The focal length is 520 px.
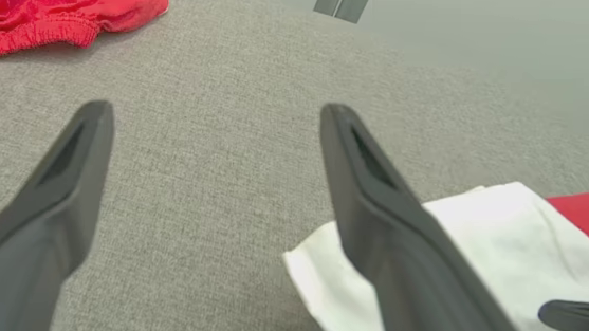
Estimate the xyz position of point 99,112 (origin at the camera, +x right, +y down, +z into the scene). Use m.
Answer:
(-0.037, -0.010, 0.094)

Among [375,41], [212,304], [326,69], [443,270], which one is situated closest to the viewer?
[443,270]

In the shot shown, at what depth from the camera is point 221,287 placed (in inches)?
8.97

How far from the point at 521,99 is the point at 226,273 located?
13.27 inches

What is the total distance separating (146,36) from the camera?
1.109 ft

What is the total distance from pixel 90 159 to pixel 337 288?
121 millimetres

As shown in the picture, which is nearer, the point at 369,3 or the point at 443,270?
the point at 443,270

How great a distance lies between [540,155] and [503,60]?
1.644 feet

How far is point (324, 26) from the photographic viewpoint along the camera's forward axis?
0.46m

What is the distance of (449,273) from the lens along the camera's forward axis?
3.01 inches

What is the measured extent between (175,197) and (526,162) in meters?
0.25

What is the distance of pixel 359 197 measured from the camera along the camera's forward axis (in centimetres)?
8.7

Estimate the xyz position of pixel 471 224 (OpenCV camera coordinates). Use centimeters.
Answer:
(6.6, 2.2, 21.7)

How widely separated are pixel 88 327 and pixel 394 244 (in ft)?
0.51

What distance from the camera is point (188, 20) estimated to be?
1.233 feet

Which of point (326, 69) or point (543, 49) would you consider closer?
point (326, 69)

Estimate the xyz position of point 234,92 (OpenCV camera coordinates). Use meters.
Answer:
(-0.037, -0.046, 0.323)

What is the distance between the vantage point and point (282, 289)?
23.8 cm

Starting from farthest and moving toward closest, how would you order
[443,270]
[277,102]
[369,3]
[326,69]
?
1. [369,3]
2. [326,69]
3. [277,102]
4. [443,270]

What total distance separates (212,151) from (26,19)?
5.92 inches

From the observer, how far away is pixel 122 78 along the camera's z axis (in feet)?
0.97

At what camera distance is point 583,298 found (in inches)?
8.64
